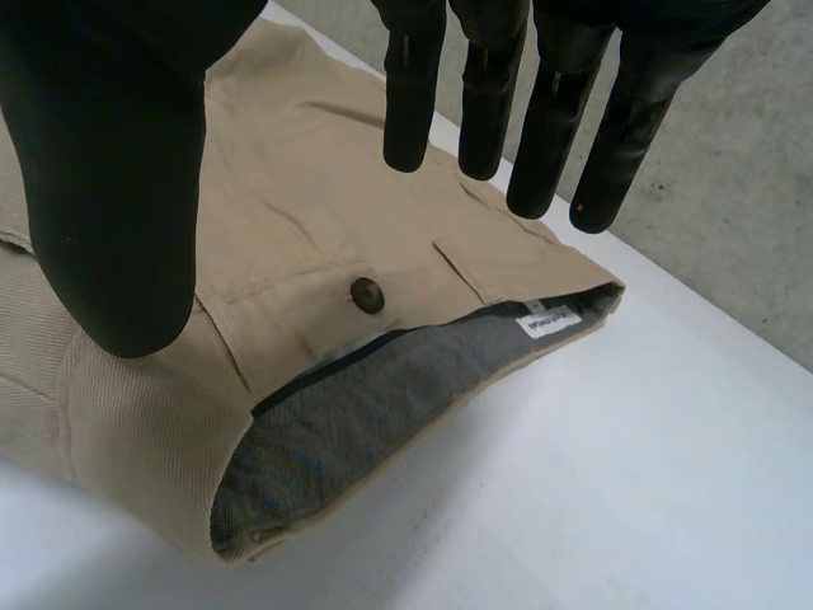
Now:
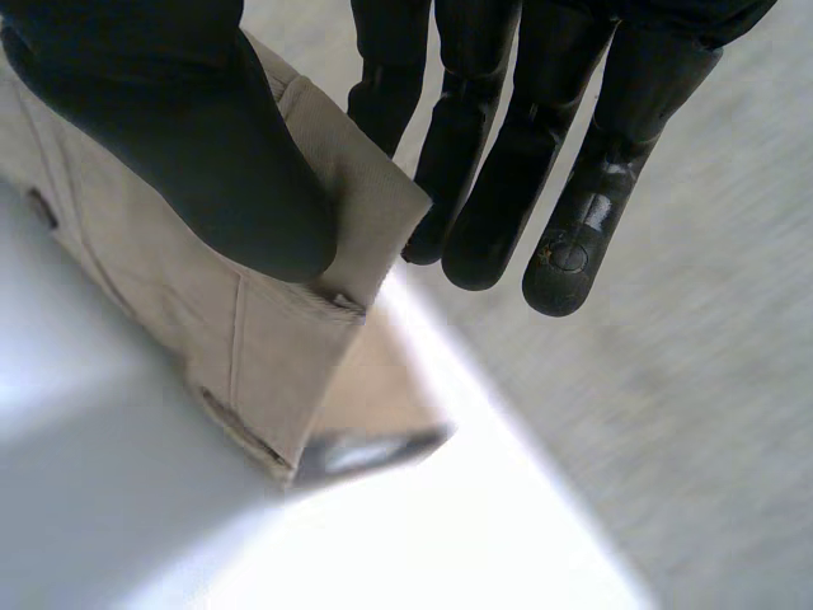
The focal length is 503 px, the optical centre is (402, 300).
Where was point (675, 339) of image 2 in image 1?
out of view
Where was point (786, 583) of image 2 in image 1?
out of view
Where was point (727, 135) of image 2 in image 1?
out of view
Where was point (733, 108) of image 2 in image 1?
out of view
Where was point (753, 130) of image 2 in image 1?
out of view
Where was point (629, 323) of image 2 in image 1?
out of view
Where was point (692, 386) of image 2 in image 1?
out of view
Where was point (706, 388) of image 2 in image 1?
out of view
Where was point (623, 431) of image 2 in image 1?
out of view
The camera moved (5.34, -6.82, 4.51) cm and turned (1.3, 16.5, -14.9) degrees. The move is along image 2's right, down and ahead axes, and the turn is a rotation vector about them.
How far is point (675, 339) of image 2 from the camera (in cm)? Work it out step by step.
In image 1: out of view, so can't triangulate
Depth ~ 55.8 cm
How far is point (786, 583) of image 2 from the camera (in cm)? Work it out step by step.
In image 1: out of view, so can't triangulate
Depth ~ 54.5 cm
